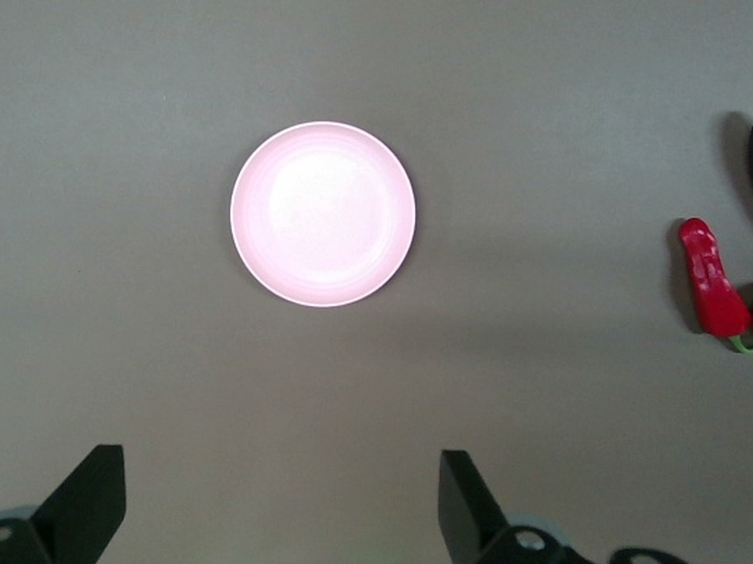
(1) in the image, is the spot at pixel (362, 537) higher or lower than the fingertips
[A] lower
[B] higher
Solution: A
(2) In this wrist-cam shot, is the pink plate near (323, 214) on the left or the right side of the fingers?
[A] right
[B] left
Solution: A
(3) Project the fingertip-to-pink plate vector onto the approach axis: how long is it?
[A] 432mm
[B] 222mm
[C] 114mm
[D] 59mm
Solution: A
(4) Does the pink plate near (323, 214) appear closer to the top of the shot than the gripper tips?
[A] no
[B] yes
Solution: B
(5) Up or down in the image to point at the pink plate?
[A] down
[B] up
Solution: B
